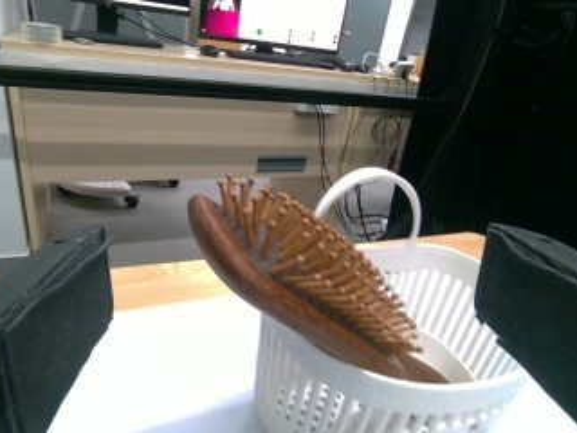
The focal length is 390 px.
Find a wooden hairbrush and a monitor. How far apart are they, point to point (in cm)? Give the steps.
Wooden hairbrush: at (285, 262), depth ≈ 14.5 cm
Monitor: at (291, 24), depth ≈ 159.7 cm
Offset in the image plane ≈ 81.9 cm
Depth offset = 159.7 - 14.5 = 145.2 cm
Straight-line distance = √(offset in the image plane² + depth offset²) = √(81.9² + 145.2²) = 166.7 cm
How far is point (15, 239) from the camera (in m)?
1.26
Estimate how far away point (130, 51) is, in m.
1.18
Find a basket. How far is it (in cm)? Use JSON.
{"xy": [318, 394], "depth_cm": 18.7}
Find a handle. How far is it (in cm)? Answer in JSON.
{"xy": [368, 174], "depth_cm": 23.7}
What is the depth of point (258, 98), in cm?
103.4
